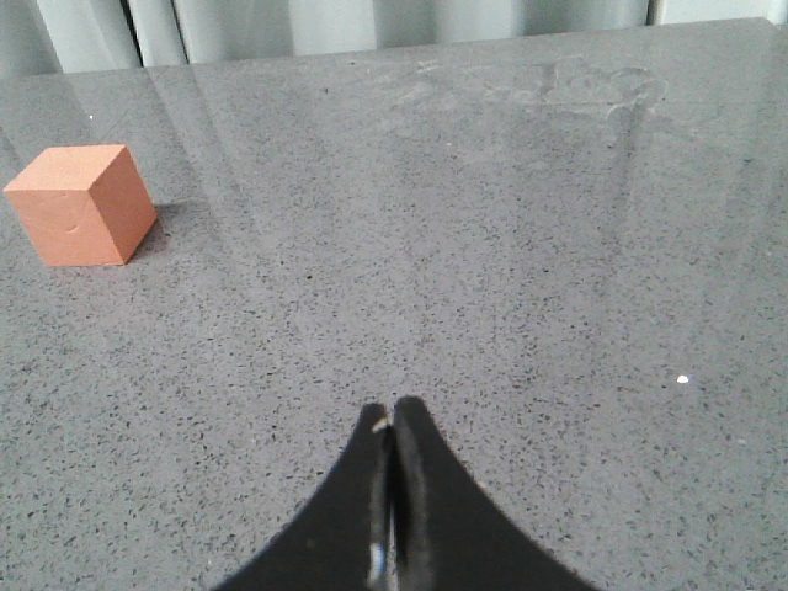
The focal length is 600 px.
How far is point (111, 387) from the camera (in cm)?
33.3
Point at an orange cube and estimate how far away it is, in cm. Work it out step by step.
Position in the image: (81, 202)
Edge pixels: (53, 147), (118, 263)
Apparent size = sqrt((118 - 53)^2 + (263 - 147)^2) = 133 px
True size: about 9.4 cm
Distance = focal length * true size / apparent size = 600 * 9.4 / 133 = 42.4 cm
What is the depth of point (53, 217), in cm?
39.8
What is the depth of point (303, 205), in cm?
45.9
